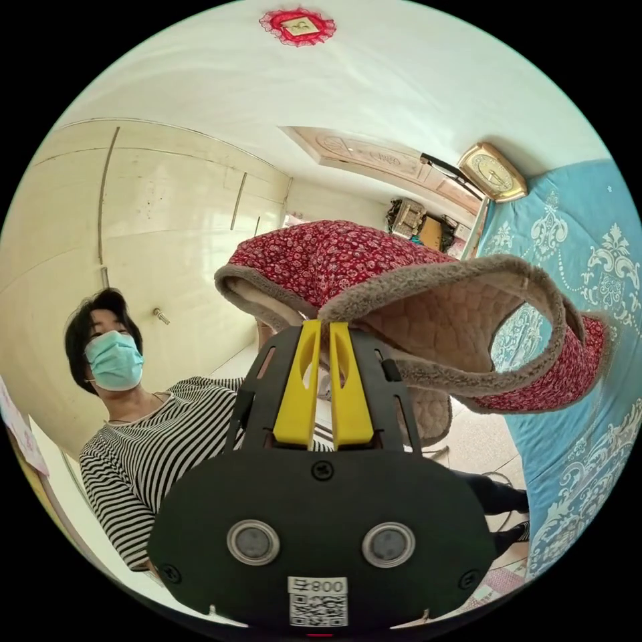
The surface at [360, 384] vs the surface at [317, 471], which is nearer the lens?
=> surface at [317, 471]
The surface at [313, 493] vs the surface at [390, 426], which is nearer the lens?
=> surface at [313, 493]
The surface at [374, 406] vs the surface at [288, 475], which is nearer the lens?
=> surface at [288, 475]
